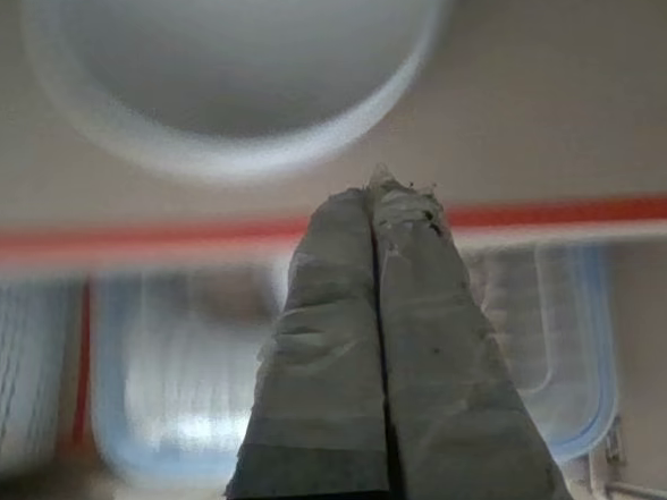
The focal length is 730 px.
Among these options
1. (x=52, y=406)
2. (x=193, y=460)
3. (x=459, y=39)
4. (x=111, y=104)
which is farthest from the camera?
(x=52, y=406)

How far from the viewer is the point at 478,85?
0.858 feet

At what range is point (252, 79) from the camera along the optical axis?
24.7cm

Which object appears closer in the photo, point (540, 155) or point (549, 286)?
point (540, 155)

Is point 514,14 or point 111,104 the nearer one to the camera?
point 111,104

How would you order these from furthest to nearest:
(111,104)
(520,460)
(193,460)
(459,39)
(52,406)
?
1. (52,406)
2. (193,460)
3. (459,39)
4. (111,104)
5. (520,460)

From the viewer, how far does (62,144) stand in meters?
0.267

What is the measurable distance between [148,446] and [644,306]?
29.6 centimetres

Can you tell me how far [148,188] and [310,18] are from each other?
82mm

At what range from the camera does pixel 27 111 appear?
273 mm

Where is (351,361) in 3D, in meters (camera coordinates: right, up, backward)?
(0.002, -0.014, -0.092)

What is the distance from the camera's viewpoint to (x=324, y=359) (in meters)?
0.092

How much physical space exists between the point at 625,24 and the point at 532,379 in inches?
8.90

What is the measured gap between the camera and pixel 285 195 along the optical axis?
0.256m

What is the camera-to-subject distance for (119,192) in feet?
0.852

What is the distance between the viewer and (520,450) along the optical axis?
0.079m

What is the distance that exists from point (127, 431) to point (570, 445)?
253 millimetres

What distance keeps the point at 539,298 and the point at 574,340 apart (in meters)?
0.038

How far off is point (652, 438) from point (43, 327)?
0.462m

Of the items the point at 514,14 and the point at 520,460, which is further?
the point at 514,14

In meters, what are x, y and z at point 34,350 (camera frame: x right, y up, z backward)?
(-0.244, -0.082, -0.589)

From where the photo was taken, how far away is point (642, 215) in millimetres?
242

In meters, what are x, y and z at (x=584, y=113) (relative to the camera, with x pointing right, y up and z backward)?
(0.087, 0.047, -0.256)
